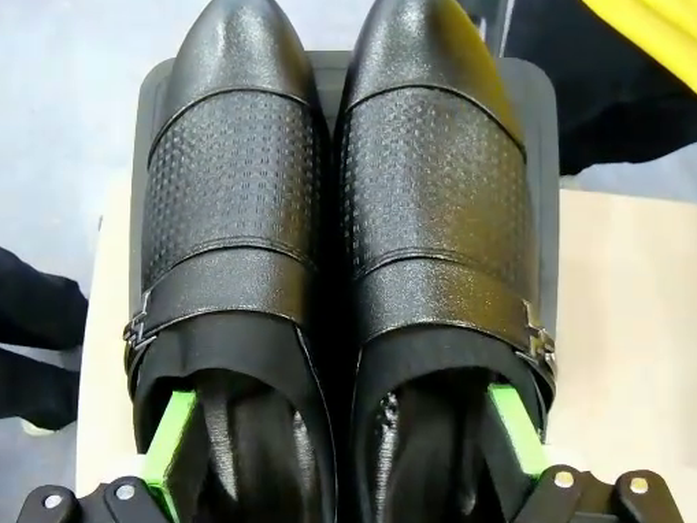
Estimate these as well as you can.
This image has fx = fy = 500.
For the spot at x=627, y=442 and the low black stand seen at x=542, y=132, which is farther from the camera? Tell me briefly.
My answer is the spot at x=627, y=442.

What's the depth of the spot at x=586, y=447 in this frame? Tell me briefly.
Roughly 292 mm from the viewpoint.

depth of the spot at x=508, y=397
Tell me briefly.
About 123 mm.

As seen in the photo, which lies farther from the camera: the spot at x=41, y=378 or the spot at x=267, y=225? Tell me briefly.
The spot at x=41, y=378, I'd say.

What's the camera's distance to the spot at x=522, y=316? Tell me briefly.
137 mm.

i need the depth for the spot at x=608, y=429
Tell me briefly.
The depth is 295 mm.

